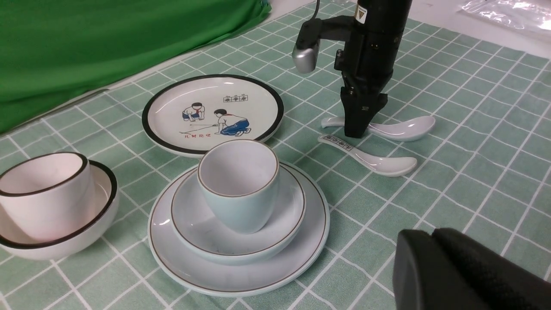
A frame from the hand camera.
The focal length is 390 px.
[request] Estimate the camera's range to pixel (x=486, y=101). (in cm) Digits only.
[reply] 58.0
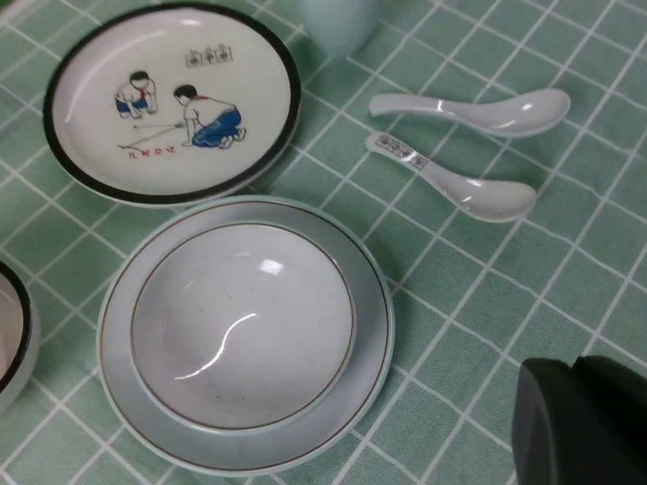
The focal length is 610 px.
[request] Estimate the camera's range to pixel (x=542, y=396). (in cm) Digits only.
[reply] 10.0
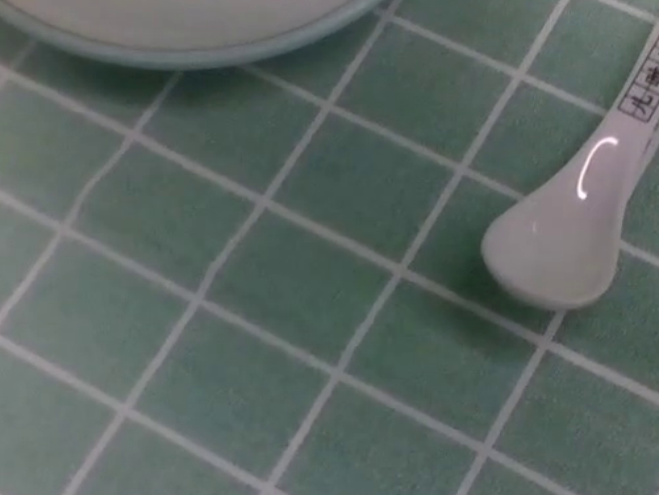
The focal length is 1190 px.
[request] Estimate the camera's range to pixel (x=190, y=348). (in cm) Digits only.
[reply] 35.1
